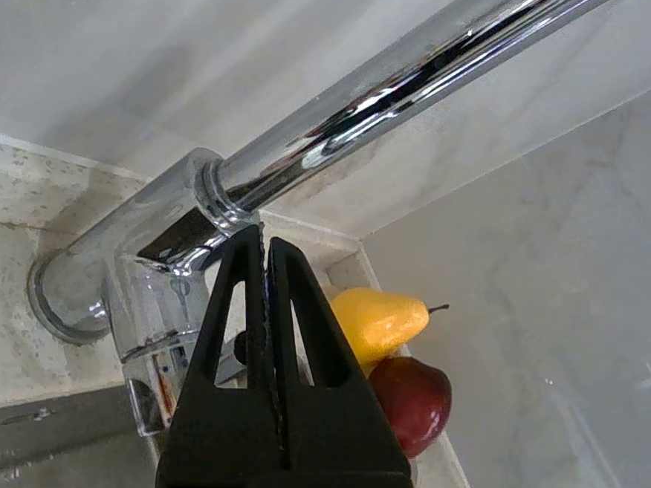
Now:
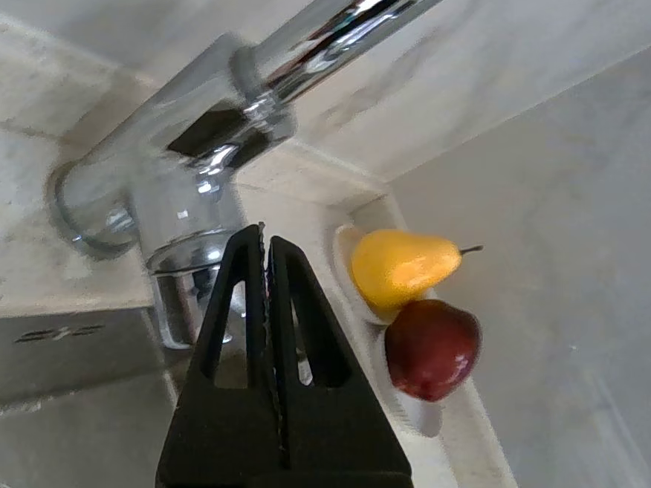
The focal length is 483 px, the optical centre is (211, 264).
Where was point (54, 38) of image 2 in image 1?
[35, 147]
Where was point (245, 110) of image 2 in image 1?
[213, 219]
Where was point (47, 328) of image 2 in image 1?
[28, 412]
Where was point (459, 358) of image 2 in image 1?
[432, 414]
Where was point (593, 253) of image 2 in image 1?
[553, 310]
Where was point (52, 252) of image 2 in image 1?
[32, 344]
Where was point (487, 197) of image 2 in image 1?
[454, 255]
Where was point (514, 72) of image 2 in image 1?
[470, 145]
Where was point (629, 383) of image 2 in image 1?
[594, 437]
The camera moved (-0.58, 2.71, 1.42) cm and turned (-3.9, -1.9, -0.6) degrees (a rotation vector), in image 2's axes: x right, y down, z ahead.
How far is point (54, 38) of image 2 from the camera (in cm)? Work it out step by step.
Same point in image 1: (35, 147)
Lens distortion: small
With the camera's turn undone = (35, 147) rotated by (3.9, 1.9, 0.6) degrees = (51, 111)
Parallax in y = 111 - 38 = 73 px
Pixels from centre = 111 - 264 = -153 px
Depth = (focal length * move down - pixels from centre * move ahead) / parallax = (483 * 2.71 - (-153) * 1.42) / 73 = (1308.93 - (-217.26)) / 73 = 1526.19 / 73 = 20.9 cm
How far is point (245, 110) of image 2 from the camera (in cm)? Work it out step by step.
Same point in image 1: (213, 219)
Lens distortion: small
With the camera's turn undone = (213, 219) rotated by (3.9, 1.9, 0.6) degrees = (230, 186)
Parallax in y = 186 - 110 = 76 px
Pixels from centre = 186 - 264 = -78 px
Depth = (focal length * move down - pixels from centre * move ahead) / parallax = (483 * 2.71 - (-78) * 1.42) / 76 = (1308.93 - (-110.76)) / 76 = 1419.69 / 76 = 18.7 cm
